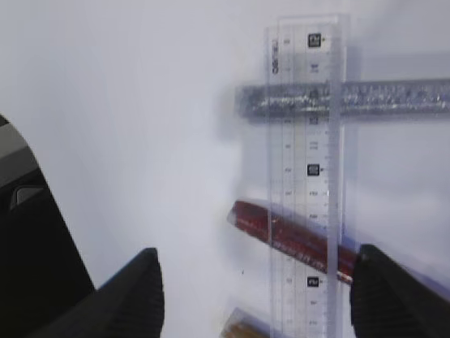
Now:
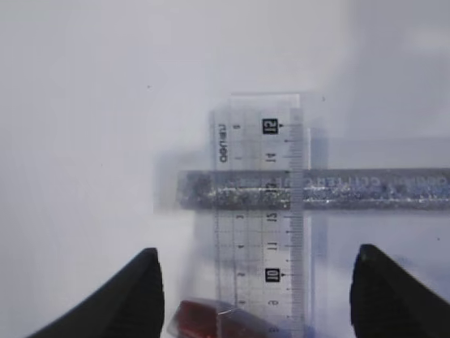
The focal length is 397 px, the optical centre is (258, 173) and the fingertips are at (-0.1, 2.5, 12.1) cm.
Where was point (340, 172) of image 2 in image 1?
[371, 83]
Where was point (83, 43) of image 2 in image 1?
out of view
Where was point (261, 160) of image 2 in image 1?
[306, 71]
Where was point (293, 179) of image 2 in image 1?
[332, 87]
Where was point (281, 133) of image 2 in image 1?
[324, 46]
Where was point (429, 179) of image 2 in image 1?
[445, 85]
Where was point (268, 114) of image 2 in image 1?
[313, 30]
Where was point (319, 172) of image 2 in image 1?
[353, 83]
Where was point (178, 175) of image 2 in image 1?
[236, 90]
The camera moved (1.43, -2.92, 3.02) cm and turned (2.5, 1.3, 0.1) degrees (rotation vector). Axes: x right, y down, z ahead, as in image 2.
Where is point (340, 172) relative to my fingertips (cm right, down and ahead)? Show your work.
Same point in image 1: (371, 83)
Lens distortion: small
With the camera's turn undone = (371, 83) rotated by (-2.5, -1.3, -0.1) degrees = (360, 101)
Parallax in y = 101 − 172 = -71 px
Pixels from centre = 101 − 173 = -72 px
Depth = (focal length × move down − pixels from centre × move ahead) / parallax = (397 × (-2.92) − (-72) × 3.02) / (-71) = (-1159.24 − (-217.44)) / (-71) = -941.8 / (-71) = 13.3 cm
Right of the camera = (x − centre x) × depth / focal length = (340 − 258) × 13.3 / 397 = 2.7 cm
Down from the camera = (y − centre y) × depth / focal length = (172 − 173) × 13.3 / 397 = 0.0 cm
From the fingertips = (right, down, depth) − fingertips = (2.7, 0.0, 13.3) − (-0.1, 2.5, 12.1) = (2.8, -2.5, 1.2) cm
Between the fingers? no
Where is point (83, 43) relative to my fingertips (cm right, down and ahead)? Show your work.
Same point in image 1: out of view, so can't triangulate
Estimated depth ≈ 14.4 cm
Right of the camera = (x − centre x) × depth / focal length = (83 − 258) × 14.4 / 397 = -6.3 cm
Down from the camera = (y − centre y) × depth / focal length = (43 − 173) × 14.4 / 397 = -4.7 cm
From the fingertips = (right, down, depth) − fingertips = (-6.3, -4.7, 14.4) − (-0.1, 2.5, 12.1) = (-6.2, -7.2, 2.3) cm
Between the fingers? no
